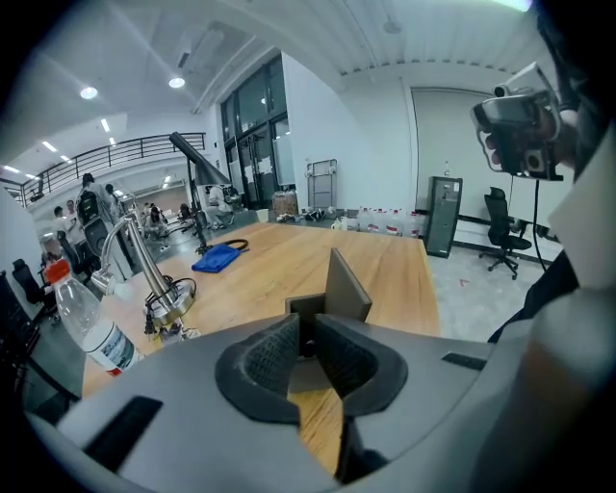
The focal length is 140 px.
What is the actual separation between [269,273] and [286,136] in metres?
3.788

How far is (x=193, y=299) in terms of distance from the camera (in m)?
0.304

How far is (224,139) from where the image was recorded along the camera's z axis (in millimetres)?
3977

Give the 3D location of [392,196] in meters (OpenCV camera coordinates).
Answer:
(1.391, -0.800, 2.153)

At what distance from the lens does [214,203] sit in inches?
110.20

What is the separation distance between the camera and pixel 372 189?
2279 mm

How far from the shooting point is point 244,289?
339 millimetres

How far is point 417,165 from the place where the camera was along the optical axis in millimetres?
1772

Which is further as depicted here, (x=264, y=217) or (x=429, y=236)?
(x=264, y=217)

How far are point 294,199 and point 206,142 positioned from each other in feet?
14.343

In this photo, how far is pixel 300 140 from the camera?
258.3cm

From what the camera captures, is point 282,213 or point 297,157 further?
point 282,213

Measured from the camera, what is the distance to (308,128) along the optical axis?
7.884ft

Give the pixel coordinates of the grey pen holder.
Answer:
[346,288]

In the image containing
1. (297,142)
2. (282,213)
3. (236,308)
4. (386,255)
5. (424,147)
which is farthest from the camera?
(282,213)

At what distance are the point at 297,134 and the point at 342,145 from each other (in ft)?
3.309

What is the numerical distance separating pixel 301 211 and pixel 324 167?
105.9 cm

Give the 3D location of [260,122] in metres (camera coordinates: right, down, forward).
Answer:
(-1.293, -3.299, 3.125)
